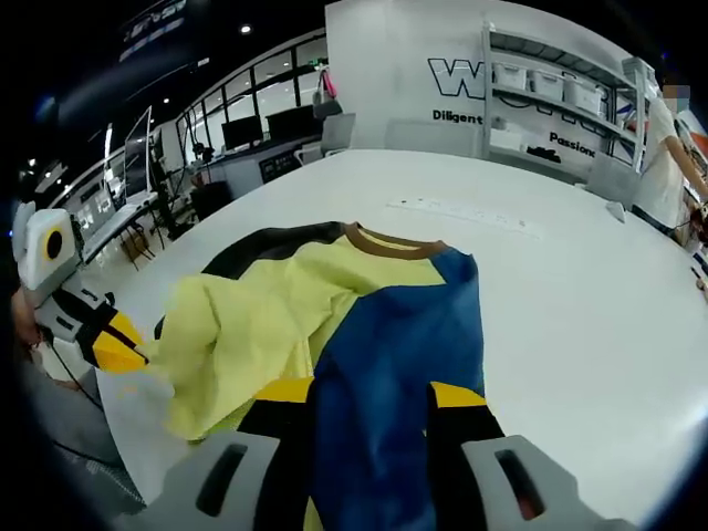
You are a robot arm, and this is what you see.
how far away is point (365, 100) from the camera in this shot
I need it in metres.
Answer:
2.02 metres
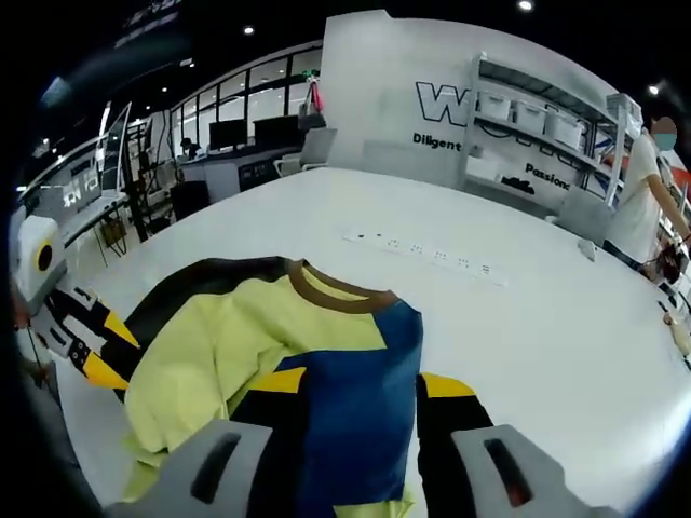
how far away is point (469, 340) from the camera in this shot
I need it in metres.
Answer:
0.23 metres
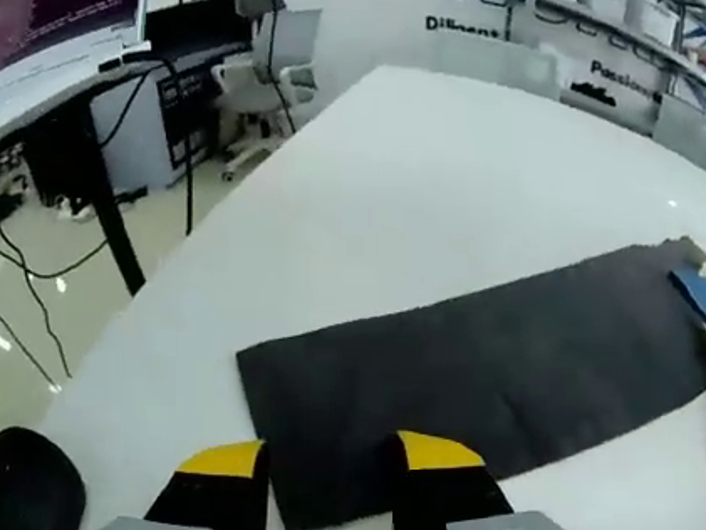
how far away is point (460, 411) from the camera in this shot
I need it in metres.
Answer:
0.14 metres
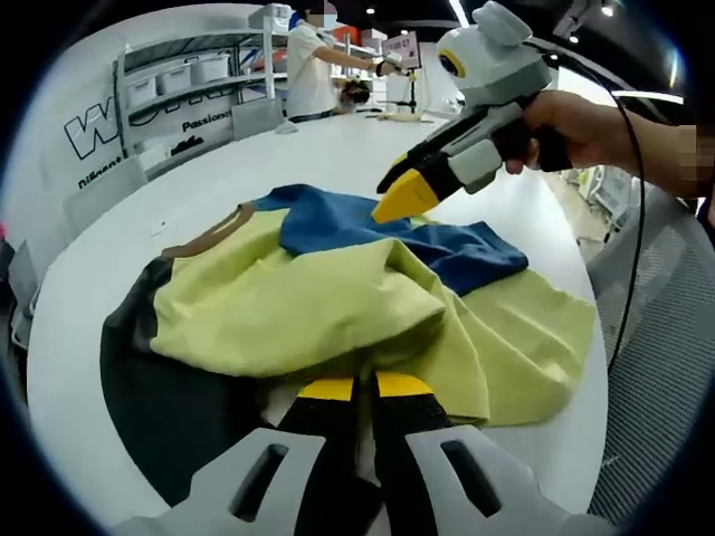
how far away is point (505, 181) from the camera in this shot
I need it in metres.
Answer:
0.40 metres
